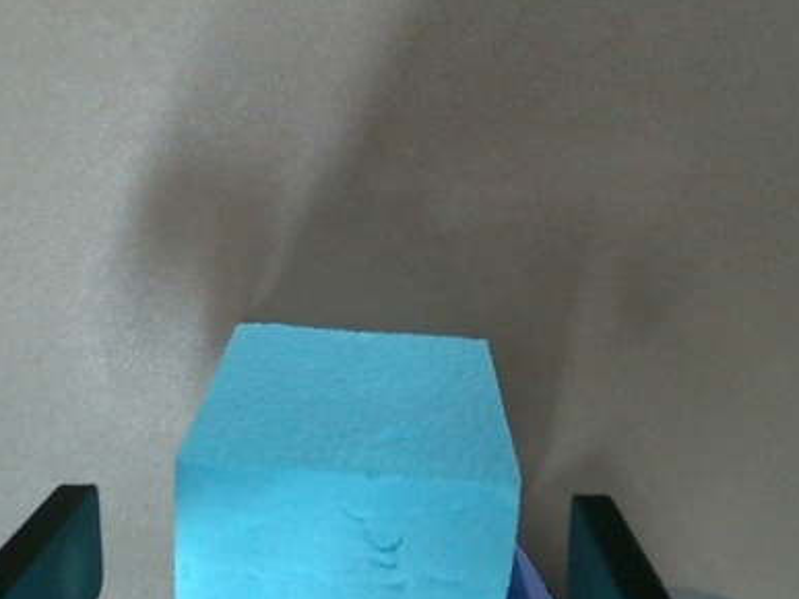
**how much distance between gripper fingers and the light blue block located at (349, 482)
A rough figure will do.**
roughly 4 cm

